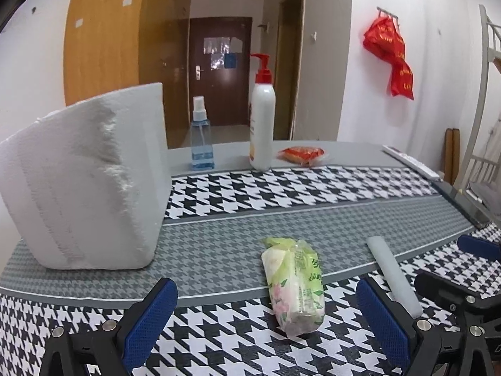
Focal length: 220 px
> Determine the physical width of the green tissue pack.
(A) 10.5 cm (B) 4.3 cm (C) 6.7 cm (D) 2.7 cm
(B) 4.3 cm
> Report the depth value at the foam strip.
(A) 18.2 cm (B) 27.8 cm (C) 11.9 cm (D) 42.4 cm
(A) 18.2 cm
> Say the depth of the white foam box.
(A) 23.6 cm (B) 6.0 cm (C) 11.9 cm
(C) 11.9 cm
> What is the depth value of the green tissue pack?
(A) 60.9 cm (B) 123.2 cm (C) 30.1 cm (D) 14.9 cm
(D) 14.9 cm
